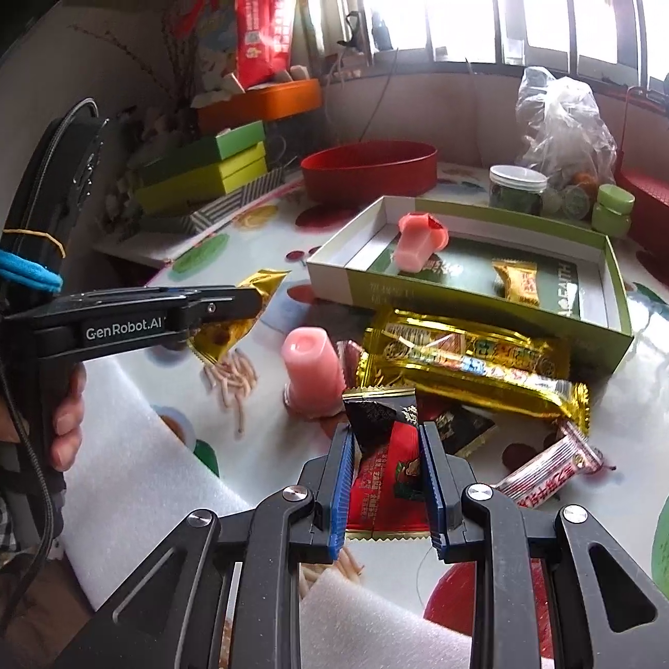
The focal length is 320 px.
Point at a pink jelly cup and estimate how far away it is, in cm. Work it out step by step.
Position in the image: (311, 368)
Edge pixels: (288, 375), (343, 370)
Size in pixels = √((343 - 288)² + (375 - 370)²) = 55 px
Physical size ≈ 3.1 cm
Distance from the camera = focal length · physical size / size in pixels = 320 · 3.1 / 55 = 18.0 cm
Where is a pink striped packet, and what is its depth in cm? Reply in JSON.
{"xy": [553, 465], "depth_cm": 12.7}
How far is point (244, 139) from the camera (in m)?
0.431
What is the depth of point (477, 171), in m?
0.493
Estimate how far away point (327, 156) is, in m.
0.486
